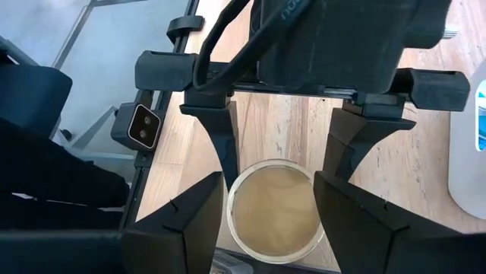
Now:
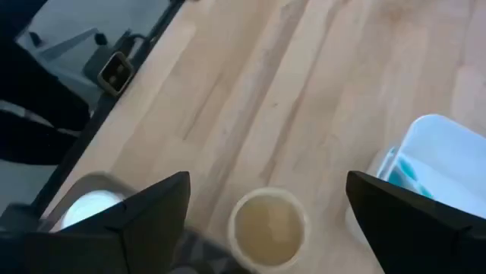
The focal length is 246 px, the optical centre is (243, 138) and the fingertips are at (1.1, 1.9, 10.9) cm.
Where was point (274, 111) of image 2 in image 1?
[326, 106]
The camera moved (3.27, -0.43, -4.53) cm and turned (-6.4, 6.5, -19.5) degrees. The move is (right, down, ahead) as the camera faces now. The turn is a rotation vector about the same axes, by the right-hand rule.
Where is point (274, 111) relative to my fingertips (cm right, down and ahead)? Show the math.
Same point in image 1: (326, 106)
Lens distortion: small
With the camera's turn undone = (326, 106) rotated by (6.4, -6.5, 19.5) degrees = (308, 104)
Shift in x = 308 - 274 = 34 px
Pixels from centre = 308 - 243 = 65 px
Depth = (focal length * move right - pixels from centre * move ahead) / shift = (246 * 3.27 - 65 * (-4.53)) / 34 = (804.42 - (-294.45)) / 34 = 1098.87 / 34 = 32.3 cm
Right of the camera = (x - centre x) * depth / focal length = (274 - 243) * 32.3 / 246 = 4.1 cm
Down from the camera = (y - centre y) * depth / focal length = (111 - 138) * 32.3 / 246 = -3.5 cm
Offset = (right, down, depth) - fingertips = (4.1, -3.5, 32.3) - (1.1, 1.9, 10.9) = (3.0, -5.4, 21.4) cm
Would the fingertips close on that exact spot? no
